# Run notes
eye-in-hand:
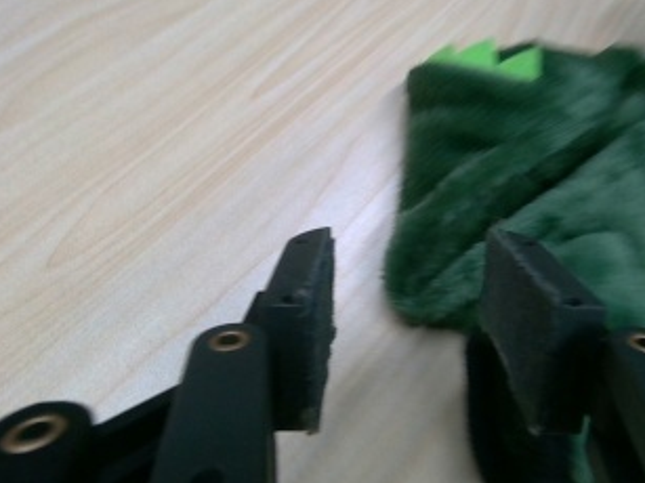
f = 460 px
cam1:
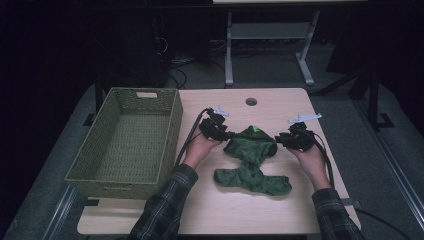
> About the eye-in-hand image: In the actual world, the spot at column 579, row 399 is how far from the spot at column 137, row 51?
Measured point to point, the spot at column 579, row 399 and the spot at column 137, row 51 are 22.0 cm apart.
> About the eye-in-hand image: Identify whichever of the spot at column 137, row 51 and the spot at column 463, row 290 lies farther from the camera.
Of the two, the spot at column 137, row 51 and the spot at column 463, row 290, the farther is the spot at column 137, row 51.
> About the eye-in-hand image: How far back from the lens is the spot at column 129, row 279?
The distance between the lens and the spot at column 129, row 279 is 16.2 cm.
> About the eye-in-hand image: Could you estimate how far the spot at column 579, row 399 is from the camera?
The distance between the camera and the spot at column 579, row 399 comes out to 7.1 cm.
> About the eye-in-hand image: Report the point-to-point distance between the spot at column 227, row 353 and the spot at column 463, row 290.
The distance from the spot at column 227, row 353 to the spot at column 463, row 290 is 9.1 cm.
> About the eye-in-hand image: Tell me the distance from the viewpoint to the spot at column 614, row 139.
The estimated depth of the spot at column 614, row 139 from the camera is 14.5 cm.
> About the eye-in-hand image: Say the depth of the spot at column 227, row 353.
From the lens, the spot at column 227, row 353 is about 6.9 cm away.
